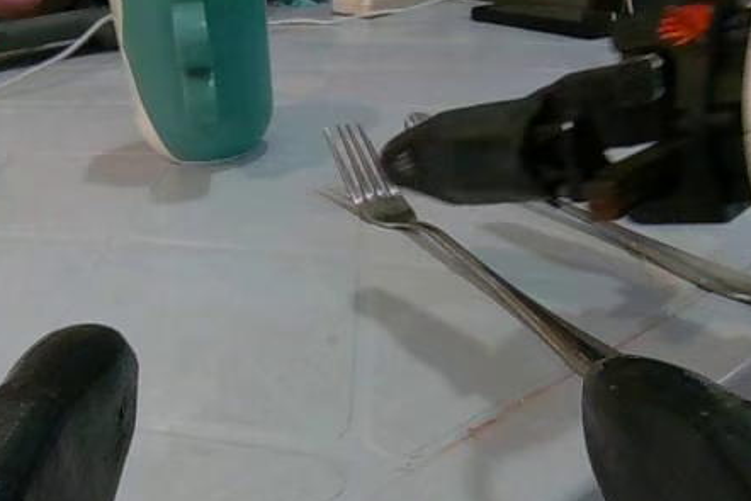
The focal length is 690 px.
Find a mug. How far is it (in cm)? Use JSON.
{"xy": [191, 21], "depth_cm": 31.3}
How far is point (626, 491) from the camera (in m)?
0.088
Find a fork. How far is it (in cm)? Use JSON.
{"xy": [379, 202], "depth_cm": 30.7}
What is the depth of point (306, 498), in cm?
17.7
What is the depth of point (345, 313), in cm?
24.7
